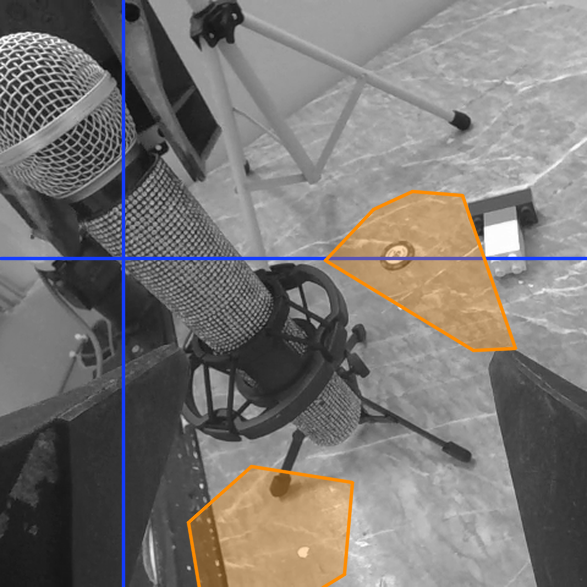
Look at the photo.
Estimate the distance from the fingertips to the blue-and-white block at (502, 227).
15.6 inches
